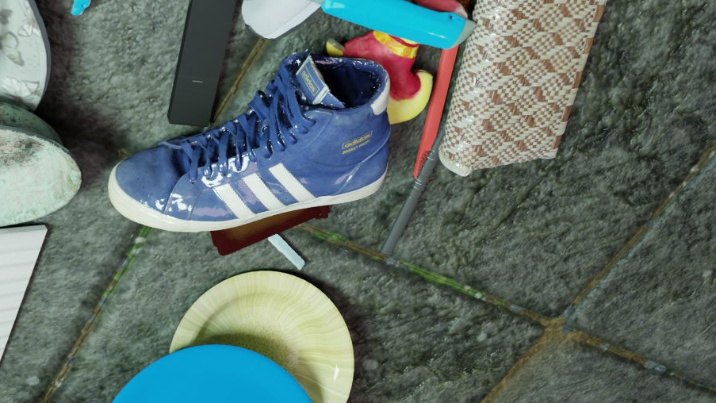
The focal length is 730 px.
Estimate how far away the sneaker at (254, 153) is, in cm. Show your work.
Edge pixels: (107, 186), (389, 123)
Real span across the line of sight ≈ 22.4 cm
Apparent span = √((389 − 107)² + (186 − 123)²) = 289 px
Distance from the camera = focal length × real span ÷ apparent span = 730 × 22.4 ÷ 289 = 56.6 cm
